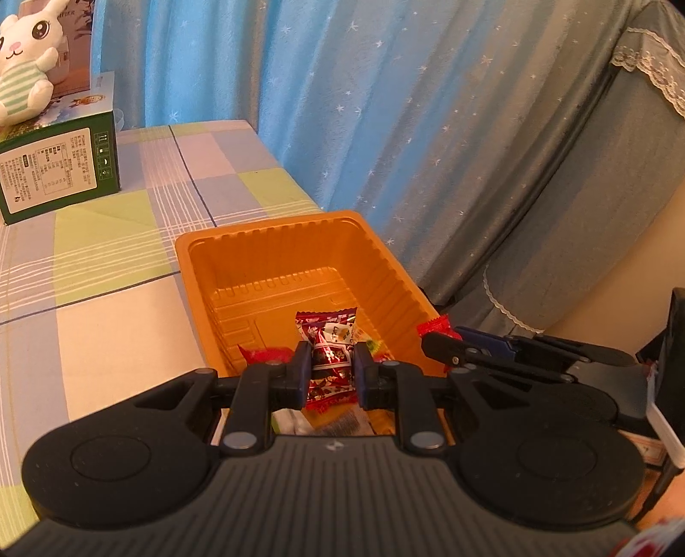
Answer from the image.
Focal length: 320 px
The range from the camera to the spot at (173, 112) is 0.641 metres.
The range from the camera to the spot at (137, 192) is 0.396 metres.
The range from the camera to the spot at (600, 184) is 0.686 metres.
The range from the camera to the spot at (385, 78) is 0.690 metres.
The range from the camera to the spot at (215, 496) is 0.042 metres.
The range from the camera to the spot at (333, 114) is 0.732 metres.
